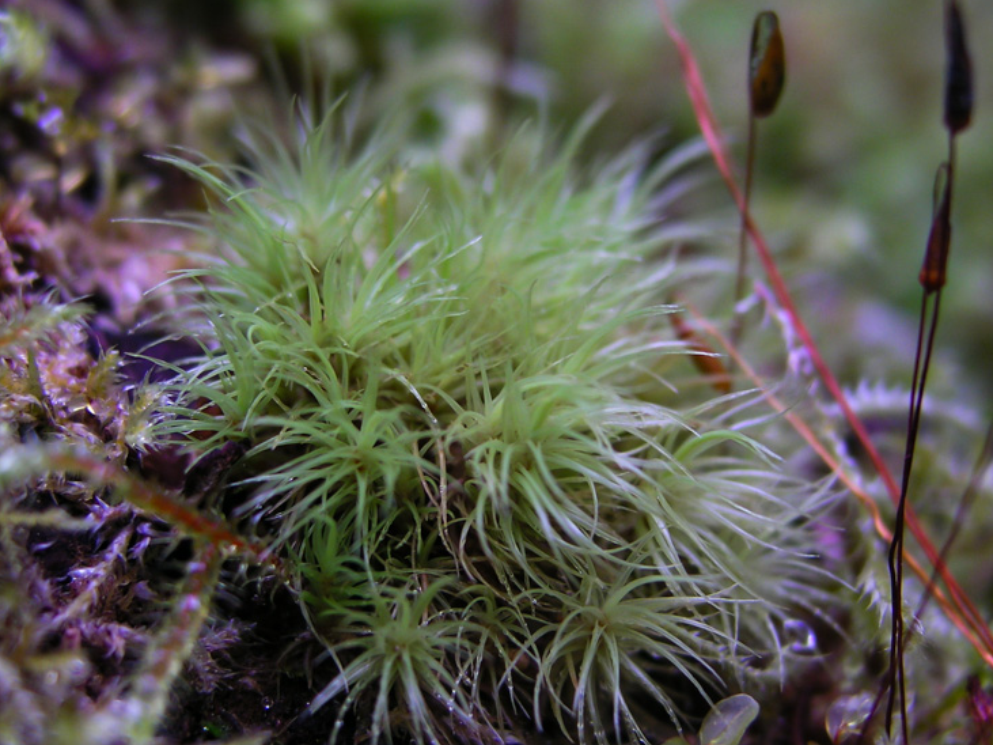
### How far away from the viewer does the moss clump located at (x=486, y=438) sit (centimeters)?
3.0 cm

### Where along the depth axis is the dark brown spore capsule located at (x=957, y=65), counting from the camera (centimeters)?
2.9 cm

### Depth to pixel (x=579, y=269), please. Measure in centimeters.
3.5 cm

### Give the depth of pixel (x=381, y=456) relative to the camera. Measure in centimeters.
2.9 cm

